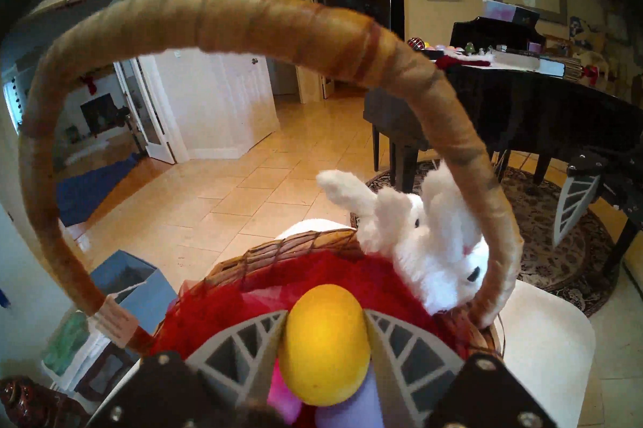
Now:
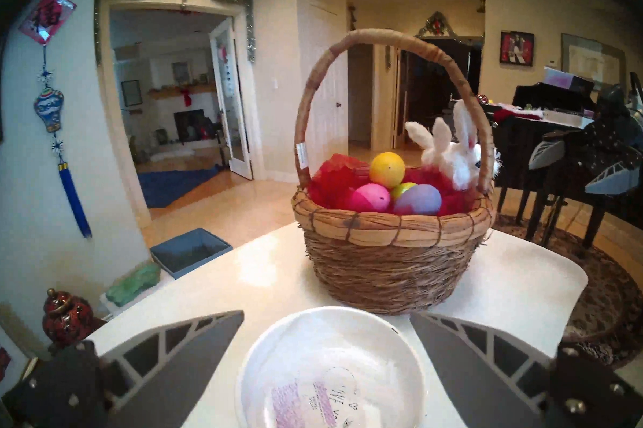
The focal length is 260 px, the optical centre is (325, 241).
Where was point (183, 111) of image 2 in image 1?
[89, 101]
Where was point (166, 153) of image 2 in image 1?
[81, 152]
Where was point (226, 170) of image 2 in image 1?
[145, 157]
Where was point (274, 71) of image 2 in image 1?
hidden
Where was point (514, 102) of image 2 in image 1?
[453, 41]
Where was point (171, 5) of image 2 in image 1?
[56, 4]
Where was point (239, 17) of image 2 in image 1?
out of view
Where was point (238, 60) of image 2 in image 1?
hidden
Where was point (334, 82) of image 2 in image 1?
hidden
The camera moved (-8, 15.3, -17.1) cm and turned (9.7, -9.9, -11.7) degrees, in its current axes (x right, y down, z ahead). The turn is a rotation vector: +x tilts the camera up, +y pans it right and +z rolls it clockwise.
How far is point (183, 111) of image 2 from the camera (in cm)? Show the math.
Same point in image 1: (89, 101)
Lens distortion: too large to triangulate
Estimated depth ≈ 442.5 cm
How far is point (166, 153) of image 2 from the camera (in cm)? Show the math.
Same point in image 1: (81, 152)
Lens distortion: too large to triangulate
Estimated depth ≈ 461.2 cm
